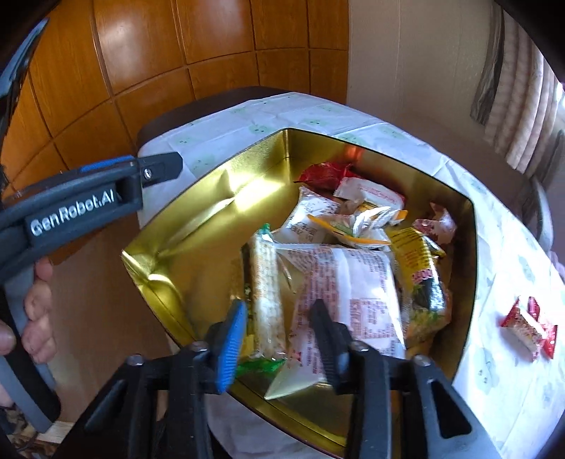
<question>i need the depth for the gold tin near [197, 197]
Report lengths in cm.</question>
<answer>22.7 centimeters</answer>
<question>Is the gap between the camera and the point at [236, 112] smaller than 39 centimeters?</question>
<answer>No</answer>
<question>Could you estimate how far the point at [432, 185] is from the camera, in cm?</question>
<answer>20.3 centimeters</answer>
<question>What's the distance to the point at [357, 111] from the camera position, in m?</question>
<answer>0.463 meters</answer>
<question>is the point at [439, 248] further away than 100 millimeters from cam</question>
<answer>Yes</answer>
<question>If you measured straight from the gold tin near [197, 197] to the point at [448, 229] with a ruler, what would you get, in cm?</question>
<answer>28.0 centimeters</answer>
